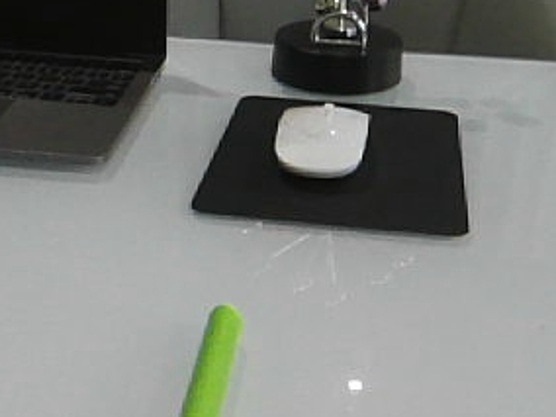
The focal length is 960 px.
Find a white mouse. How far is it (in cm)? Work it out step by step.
Pixel: (322, 139)
Opposite edges: (275, 140), (365, 140)
Apparent size = 365 − 275 = 90 px
Physical size ≈ 5.7 cm
Distance from the camera = focal length × physical size ÷ apparent size = 960 × 5.7 ÷ 90 = 60.8 cm
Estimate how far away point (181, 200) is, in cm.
58.5
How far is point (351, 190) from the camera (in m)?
0.601
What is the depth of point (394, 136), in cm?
68.3
